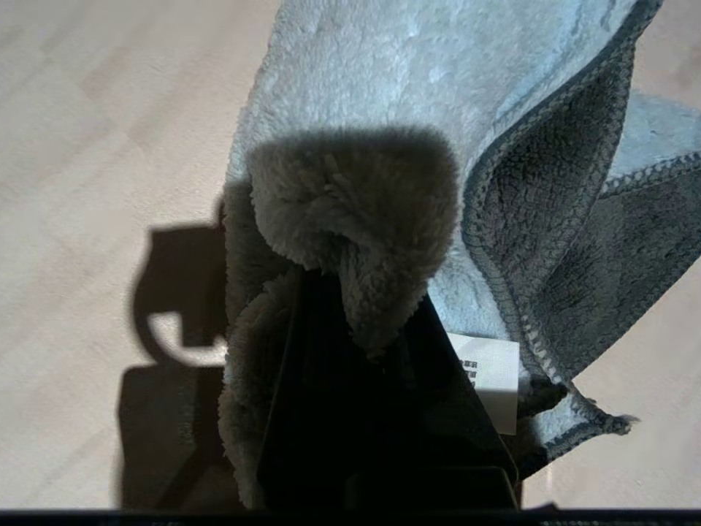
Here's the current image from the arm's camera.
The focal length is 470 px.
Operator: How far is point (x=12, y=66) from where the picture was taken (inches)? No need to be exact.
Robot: 5
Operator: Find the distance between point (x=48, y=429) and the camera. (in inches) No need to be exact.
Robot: 6
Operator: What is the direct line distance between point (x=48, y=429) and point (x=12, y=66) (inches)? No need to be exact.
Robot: 4
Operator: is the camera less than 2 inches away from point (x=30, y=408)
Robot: No
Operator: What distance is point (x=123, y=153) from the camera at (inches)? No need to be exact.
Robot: 5
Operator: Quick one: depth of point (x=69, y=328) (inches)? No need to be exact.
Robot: 5
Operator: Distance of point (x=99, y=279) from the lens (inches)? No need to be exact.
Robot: 5
